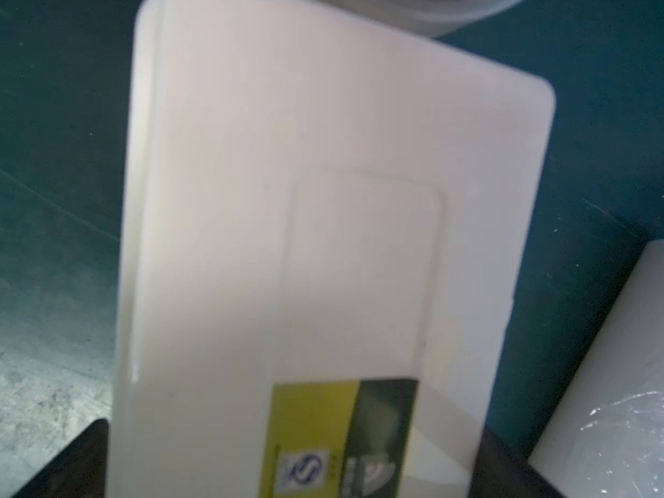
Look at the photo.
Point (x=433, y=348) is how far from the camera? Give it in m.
0.080 m.

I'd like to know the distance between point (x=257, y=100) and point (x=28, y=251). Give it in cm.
11.5 cm.

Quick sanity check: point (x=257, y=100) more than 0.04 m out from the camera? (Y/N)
Y.

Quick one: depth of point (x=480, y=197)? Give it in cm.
7.9 cm.

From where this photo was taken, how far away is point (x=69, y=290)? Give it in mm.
122 mm.

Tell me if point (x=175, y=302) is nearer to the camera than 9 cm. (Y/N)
Y.

